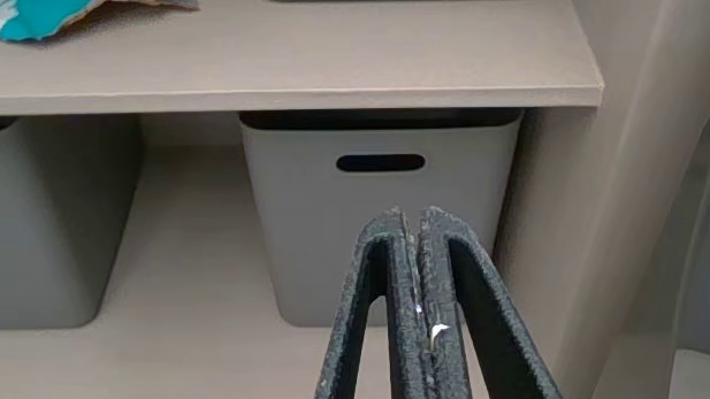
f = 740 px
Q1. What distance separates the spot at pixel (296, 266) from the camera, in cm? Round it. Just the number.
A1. 78

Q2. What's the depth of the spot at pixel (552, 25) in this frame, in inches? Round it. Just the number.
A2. 22

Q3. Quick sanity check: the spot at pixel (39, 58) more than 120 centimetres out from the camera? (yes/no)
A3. no

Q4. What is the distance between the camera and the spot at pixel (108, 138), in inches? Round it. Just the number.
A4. 36

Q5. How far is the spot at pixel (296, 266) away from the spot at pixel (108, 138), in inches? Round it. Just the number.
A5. 12

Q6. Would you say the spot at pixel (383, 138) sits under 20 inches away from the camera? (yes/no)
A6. no

